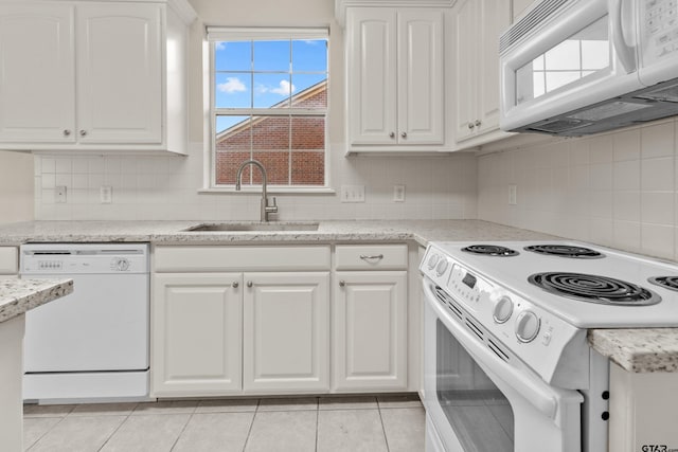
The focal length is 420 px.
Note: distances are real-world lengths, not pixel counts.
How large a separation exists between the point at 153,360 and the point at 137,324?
195 mm

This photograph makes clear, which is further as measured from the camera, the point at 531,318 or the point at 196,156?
the point at 196,156

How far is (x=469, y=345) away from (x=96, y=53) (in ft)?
8.04

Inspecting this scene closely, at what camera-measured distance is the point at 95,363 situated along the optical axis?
6.65ft

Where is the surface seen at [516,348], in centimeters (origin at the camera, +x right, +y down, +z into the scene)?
(33, 23, 79)

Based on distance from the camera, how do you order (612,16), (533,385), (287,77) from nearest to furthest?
(533,385) → (612,16) → (287,77)

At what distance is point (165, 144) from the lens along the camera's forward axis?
2.40m

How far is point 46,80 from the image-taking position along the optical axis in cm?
232

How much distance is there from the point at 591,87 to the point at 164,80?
7.04 feet

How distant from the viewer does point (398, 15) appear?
2408mm

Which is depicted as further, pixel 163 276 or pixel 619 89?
pixel 163 276

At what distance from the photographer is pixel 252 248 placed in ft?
6.69

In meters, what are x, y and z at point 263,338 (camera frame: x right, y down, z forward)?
(-0.37, 0.55, 2.07)

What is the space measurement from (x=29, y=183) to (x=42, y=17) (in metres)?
1.01

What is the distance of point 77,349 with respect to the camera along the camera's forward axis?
79.4 inches

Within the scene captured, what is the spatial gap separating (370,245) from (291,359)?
683 millimetres

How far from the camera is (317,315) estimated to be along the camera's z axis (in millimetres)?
2076

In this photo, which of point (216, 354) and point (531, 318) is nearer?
point (531, 318)

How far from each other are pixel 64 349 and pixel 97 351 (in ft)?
0.52

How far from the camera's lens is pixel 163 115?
2.39 m

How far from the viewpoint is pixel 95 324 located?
2020 mm

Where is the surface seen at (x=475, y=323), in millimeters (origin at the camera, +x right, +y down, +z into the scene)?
(332, 238, 1031)

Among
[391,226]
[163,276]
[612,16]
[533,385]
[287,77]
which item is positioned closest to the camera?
[533,385]
